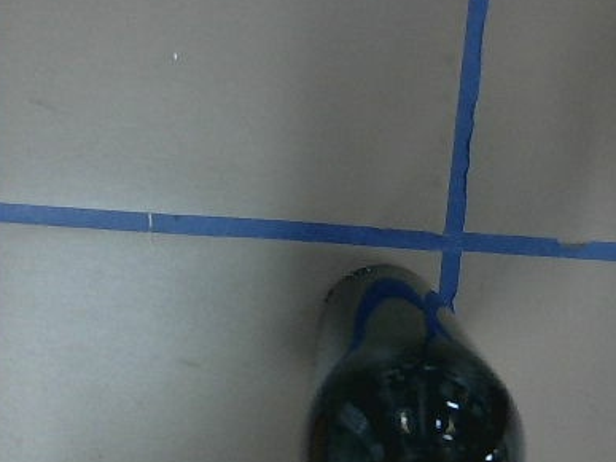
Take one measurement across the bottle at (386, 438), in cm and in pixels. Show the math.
Real span: about 6.9 cm
Edges: (305, 434), (523, 447)
Span in the image = sqrt((523 - 305)^2 + (447 - 434)^2) = 218 px
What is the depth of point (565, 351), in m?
0.39
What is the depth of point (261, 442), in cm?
39.2
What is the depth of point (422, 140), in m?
0.37
